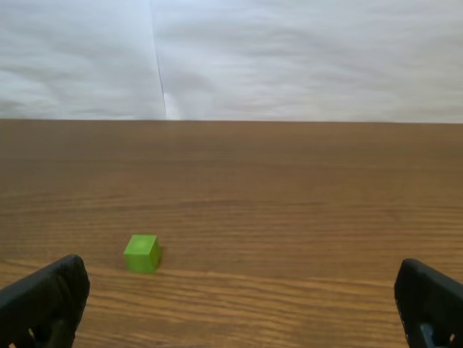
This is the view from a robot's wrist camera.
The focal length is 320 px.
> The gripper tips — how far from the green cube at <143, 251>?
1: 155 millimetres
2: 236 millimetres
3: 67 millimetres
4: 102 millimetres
2: 236 millimetres
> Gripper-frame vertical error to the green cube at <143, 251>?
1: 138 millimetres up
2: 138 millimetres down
2: 138 millimetres down
